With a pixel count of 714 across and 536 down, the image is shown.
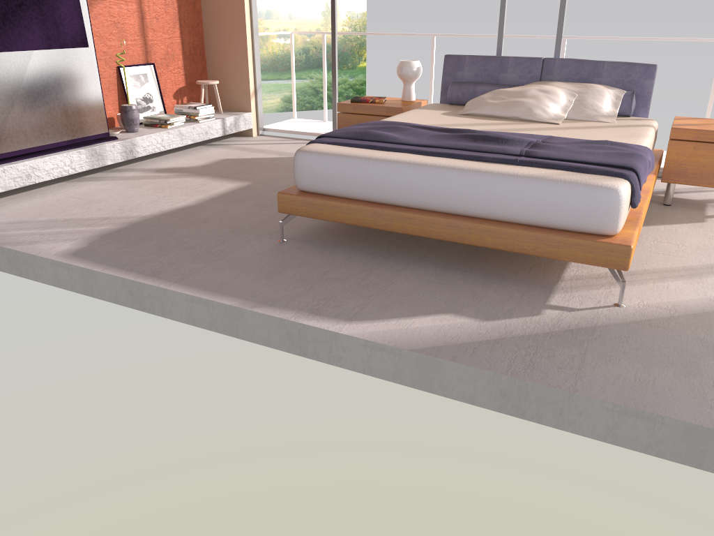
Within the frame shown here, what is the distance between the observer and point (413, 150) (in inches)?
136

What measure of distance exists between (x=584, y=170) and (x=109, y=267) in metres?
2.54

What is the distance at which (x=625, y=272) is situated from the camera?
10.9ft

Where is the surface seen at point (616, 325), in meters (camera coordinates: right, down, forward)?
(1.16, 0.26, 2.77)

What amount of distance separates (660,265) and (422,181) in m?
1.42

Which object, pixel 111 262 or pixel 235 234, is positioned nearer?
pixel 111 262

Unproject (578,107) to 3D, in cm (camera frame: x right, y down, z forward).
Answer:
(162, -118, 453)

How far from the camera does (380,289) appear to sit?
312 centimetres

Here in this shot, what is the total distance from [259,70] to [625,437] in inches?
224

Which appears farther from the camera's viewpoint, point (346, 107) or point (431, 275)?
point (346, 107)

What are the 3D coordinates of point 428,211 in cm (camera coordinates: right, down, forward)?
(38, -31, 332)

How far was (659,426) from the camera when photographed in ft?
7.12

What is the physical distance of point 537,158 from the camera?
129 inches

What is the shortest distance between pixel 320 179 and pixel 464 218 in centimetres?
88

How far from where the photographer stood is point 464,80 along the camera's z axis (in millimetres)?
5274

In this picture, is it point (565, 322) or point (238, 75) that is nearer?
point (565, 322)

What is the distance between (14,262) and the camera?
3685 mm

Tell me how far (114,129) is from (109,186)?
3.70 feet

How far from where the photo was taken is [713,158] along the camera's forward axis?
13.8 feet

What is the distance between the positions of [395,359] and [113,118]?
14.8 feet

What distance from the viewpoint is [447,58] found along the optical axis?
5.31 meters

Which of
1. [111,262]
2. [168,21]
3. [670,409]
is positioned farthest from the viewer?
[168,21]

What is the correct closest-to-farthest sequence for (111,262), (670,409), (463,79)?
(670,409), (111,262), (463,79)
